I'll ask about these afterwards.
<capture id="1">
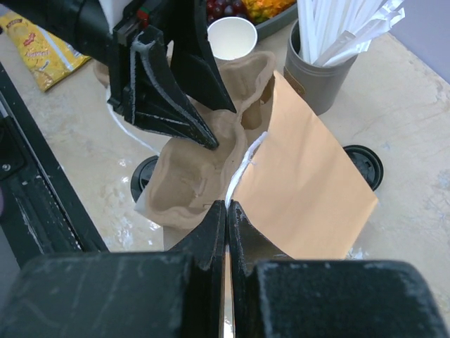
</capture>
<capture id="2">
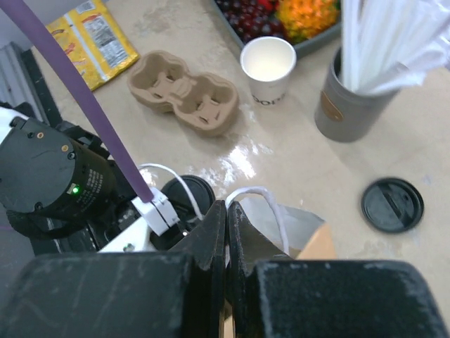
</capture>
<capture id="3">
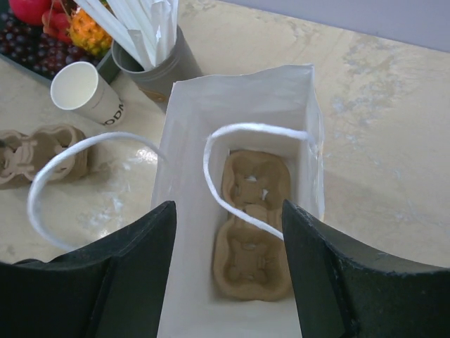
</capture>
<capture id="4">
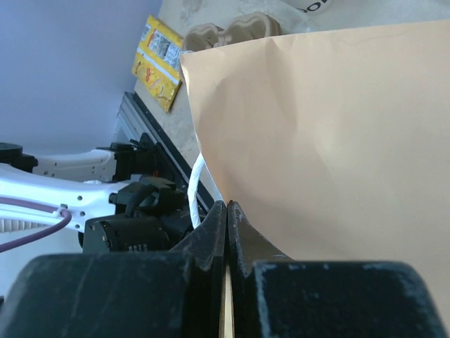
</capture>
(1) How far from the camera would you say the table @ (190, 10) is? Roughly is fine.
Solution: Depth: 63 centimetres.
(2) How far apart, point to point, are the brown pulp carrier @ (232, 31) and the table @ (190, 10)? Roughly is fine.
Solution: ~26 centimetres
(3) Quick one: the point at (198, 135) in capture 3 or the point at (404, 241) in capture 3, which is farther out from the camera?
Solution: The point at (404, 241) in capture 3 is farther.
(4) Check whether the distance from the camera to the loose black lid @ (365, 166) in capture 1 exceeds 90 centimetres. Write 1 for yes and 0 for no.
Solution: 0
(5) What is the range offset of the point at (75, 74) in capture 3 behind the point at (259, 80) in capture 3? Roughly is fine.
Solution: About 23 centimetres further away.
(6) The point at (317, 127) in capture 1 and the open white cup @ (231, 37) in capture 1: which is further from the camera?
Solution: That's the open white cup @ (231, 37) in capture 1.
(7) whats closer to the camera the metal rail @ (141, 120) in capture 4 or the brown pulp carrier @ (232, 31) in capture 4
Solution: It's the brown pulp carrier.
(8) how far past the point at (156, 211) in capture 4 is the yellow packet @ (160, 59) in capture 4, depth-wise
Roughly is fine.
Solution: 38 centimetres behind.
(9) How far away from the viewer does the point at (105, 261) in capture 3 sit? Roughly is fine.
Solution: It's 7 centimetres away.
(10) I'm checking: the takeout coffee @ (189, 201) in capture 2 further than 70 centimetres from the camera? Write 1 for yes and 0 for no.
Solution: 0
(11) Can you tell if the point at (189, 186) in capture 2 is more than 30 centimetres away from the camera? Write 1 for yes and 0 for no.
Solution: 1
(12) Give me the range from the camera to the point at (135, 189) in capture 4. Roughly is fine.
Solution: About 32 centimetres from the camera.
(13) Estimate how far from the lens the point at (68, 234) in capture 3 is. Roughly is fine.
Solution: 52 centimetres or so.
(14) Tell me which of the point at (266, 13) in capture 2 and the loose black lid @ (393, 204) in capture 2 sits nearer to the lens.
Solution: The loose black lid @ (393, 204) in capture 2, I think.
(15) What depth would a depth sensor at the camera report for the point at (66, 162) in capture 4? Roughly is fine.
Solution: It's 48 centimetres away.
